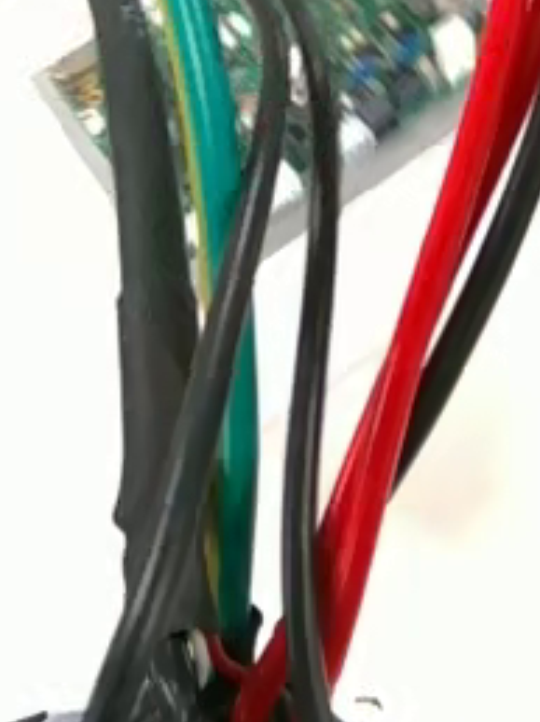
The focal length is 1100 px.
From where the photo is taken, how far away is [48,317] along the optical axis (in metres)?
0.656

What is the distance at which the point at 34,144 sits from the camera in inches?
28.62

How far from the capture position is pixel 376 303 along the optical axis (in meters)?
0.532

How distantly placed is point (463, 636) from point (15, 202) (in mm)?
390

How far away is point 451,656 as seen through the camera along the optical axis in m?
0.514

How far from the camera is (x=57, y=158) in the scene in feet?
2.352

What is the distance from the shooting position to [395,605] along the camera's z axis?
1.737 ft

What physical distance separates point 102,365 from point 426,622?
23.4cm

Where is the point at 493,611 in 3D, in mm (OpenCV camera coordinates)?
(104, 115, 518)

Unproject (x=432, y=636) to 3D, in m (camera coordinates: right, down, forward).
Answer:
(0.075, 0.127, 0.520)

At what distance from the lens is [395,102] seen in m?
0.483

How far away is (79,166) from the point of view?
709 millimetres

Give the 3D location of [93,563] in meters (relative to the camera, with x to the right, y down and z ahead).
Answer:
(-0.091, 0.103, 0.575)

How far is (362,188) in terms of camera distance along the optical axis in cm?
47.9
